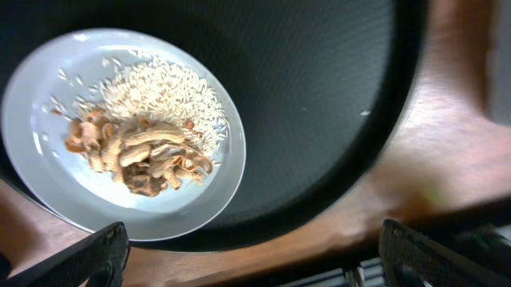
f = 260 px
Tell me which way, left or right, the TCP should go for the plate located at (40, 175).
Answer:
Left, judging by the image.
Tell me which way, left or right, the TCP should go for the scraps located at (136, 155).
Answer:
Left, judging by the image.
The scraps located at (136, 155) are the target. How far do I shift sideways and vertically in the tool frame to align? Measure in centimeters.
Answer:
The gripper should go 9.4 cm left and 2.7 cm down.
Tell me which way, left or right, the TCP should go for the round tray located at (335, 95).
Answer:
Right, judging by the image.
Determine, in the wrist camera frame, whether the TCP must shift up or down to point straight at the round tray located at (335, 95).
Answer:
Up, in the camera frame.
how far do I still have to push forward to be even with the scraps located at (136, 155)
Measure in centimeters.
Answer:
10.9 cm or so.
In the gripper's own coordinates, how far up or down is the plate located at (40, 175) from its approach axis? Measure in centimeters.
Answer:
The up/down move of the end effector in its own frame that lines it up with the plate located at (40, 175) is 4.8 cm down.
